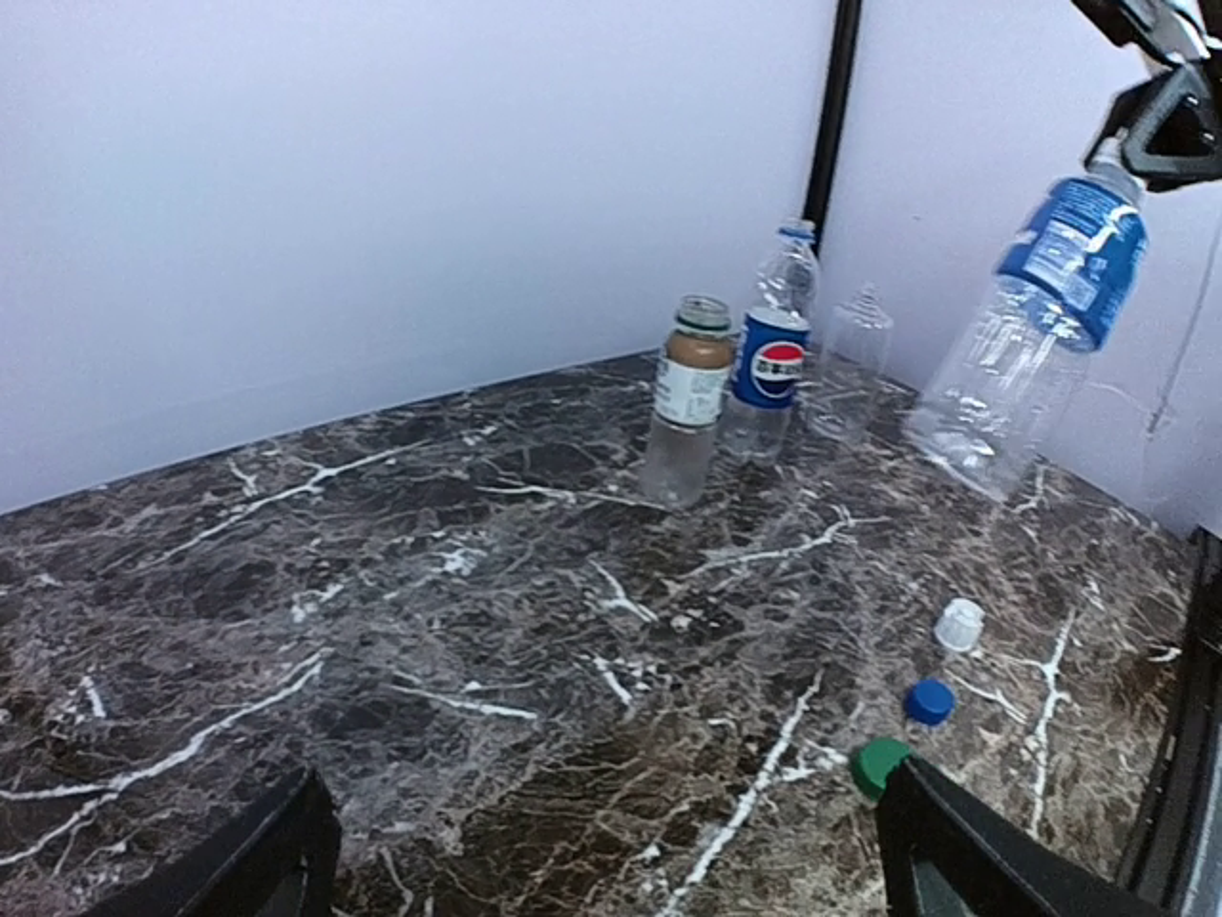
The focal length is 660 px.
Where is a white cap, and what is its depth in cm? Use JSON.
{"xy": [961, 625], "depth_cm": 40.5}
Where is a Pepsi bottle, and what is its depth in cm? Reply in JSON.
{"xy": [766, 381], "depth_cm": 55.8}
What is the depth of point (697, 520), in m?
0.526
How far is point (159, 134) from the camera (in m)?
0.403
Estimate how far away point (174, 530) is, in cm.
43.2
